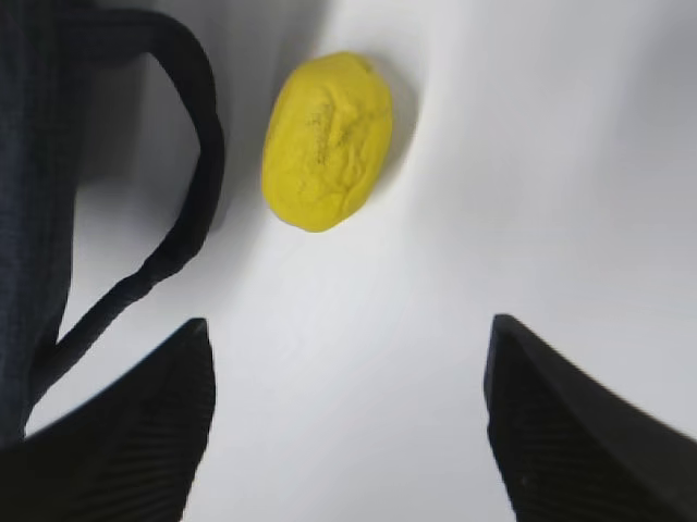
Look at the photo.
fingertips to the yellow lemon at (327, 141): 8.8 cm
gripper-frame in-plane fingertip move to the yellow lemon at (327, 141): left 0.5 cm / up 2.8 cm
